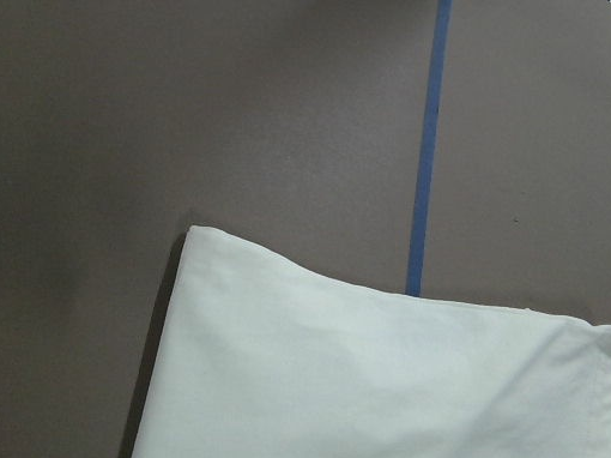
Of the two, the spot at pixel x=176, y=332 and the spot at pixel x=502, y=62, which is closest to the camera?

Of the spot at pixel x=502, y=62 and the spot at pixel x=176, y=332, the one nearer the lens is the spot at pixel x=176, y=332.

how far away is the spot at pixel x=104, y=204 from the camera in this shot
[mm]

Along the camera's viewing axis, the spot at pixel x=104, y=204 is 252 mm out.

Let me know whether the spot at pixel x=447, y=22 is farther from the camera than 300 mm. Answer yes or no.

Yes.

